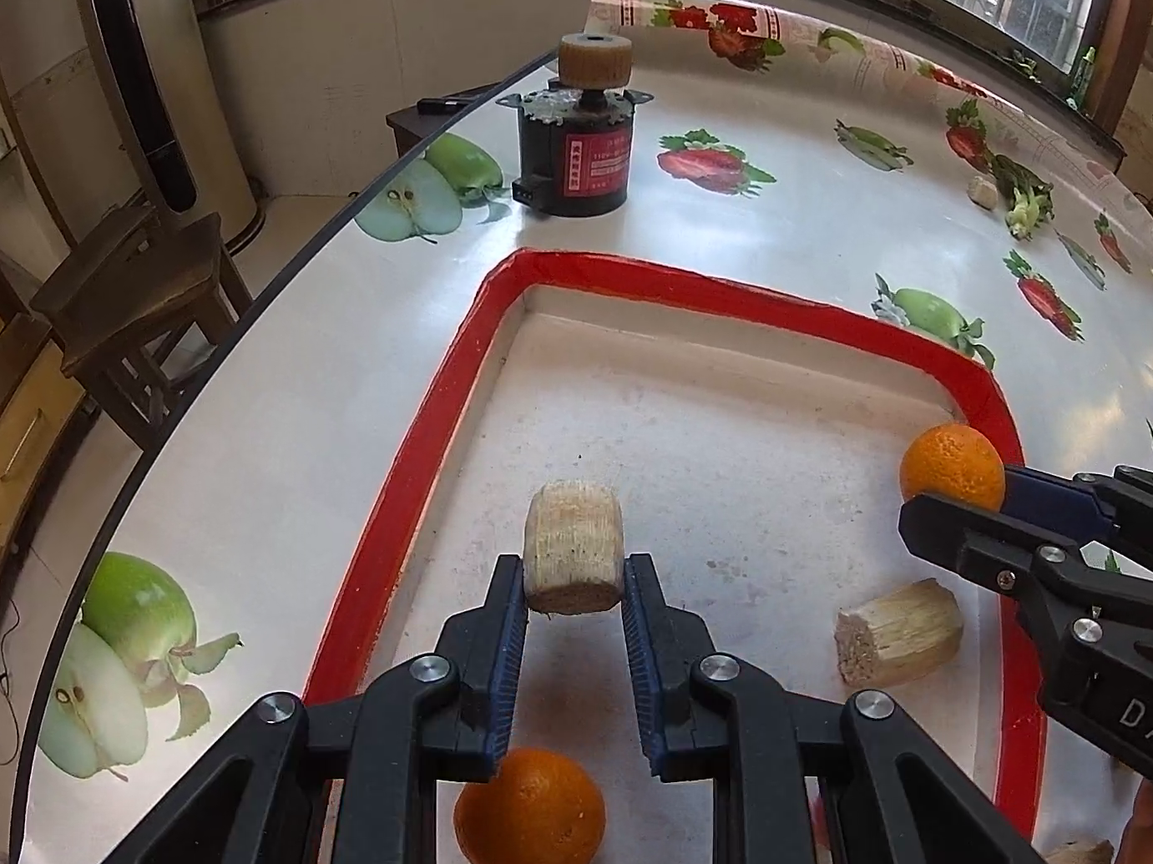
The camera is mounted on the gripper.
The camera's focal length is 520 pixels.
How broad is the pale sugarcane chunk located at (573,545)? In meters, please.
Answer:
about 0.023 m
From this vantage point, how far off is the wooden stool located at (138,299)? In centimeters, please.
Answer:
about 66.0 cm
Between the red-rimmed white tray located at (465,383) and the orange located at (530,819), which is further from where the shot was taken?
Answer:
the red-rimmed white tray
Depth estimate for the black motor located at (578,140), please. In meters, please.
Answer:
about 0.209 m
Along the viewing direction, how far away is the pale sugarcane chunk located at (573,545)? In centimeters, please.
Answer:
about 11.1 cm
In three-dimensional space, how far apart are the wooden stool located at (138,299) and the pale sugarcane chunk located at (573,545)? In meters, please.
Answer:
about 0.995 m
